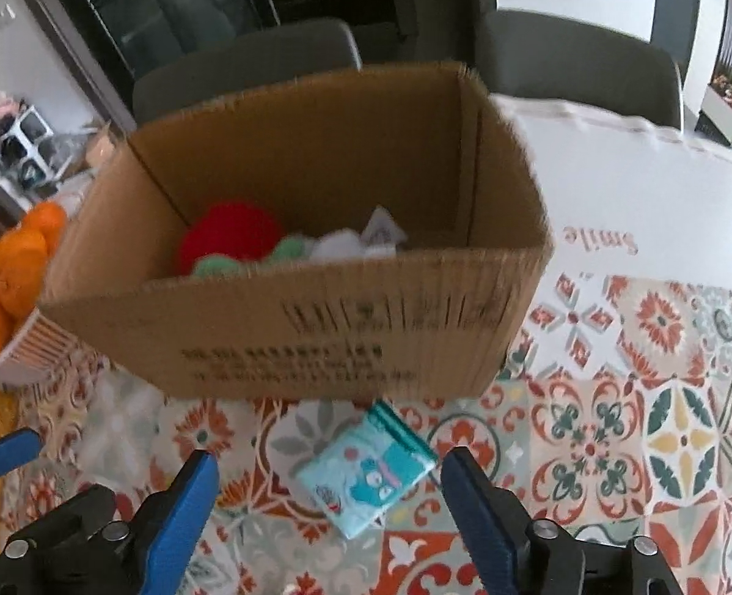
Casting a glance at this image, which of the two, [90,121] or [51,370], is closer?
[51,370]

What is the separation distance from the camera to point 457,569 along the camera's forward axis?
178 millimetres

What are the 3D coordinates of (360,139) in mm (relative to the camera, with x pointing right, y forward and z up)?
(-2, 232, 104)

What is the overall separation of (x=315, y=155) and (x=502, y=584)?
24.8cm

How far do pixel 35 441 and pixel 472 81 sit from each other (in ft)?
0.990

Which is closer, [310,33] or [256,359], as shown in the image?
[256,359]

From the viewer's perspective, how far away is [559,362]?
0.241 metres

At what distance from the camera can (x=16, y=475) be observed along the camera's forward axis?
23.8cm

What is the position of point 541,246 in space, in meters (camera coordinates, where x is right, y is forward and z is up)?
(0.058, 0.116, 0.019)

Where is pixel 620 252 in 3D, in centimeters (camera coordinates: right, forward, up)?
(23.2, 28.6, 5.0)

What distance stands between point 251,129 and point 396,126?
0.301 ft

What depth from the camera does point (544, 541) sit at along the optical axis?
0.065 m

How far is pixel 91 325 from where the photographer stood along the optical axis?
0.148m

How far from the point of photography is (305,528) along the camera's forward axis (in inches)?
8.00

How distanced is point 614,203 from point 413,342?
0.310 m

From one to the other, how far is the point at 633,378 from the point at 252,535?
29.5cm

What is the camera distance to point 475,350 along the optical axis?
0.165 m

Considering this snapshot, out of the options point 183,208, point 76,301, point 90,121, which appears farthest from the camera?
point 90,121

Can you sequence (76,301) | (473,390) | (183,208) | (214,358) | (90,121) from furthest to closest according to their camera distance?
(90,121)
(183,208)
(473,390)
(214,358)
(76,301)

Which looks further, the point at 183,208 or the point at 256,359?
the point at 183,208

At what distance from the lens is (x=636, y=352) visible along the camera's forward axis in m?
0.235

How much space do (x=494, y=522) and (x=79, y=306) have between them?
17.7cm

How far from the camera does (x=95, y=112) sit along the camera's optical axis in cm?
118.7
